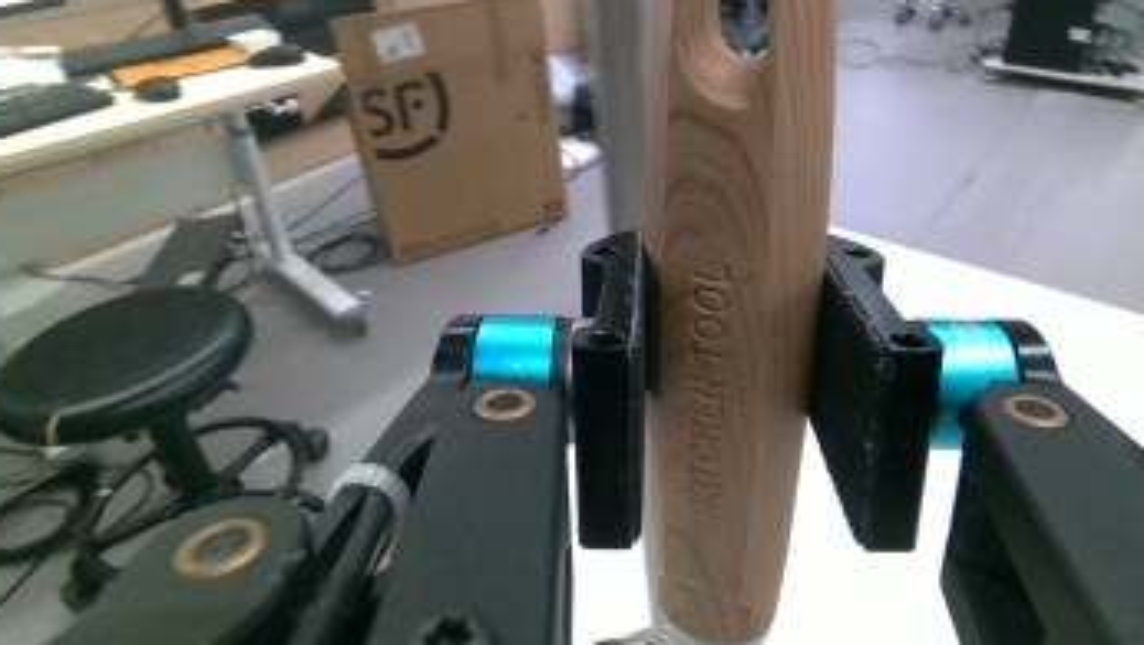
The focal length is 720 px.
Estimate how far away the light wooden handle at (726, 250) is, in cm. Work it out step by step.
True size ≈ 2.2 cm
Endpoints: (648, 247), (820, 255)
Size in pixels = √((820 − 648)² + (255 − 247)²) = 172 px
Depth = focal length × true size / size in pixels = 720 × 2.2 / 172 = 9.2 cm
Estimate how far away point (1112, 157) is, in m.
2.43
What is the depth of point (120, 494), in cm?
126.3
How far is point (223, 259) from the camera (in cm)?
198.2
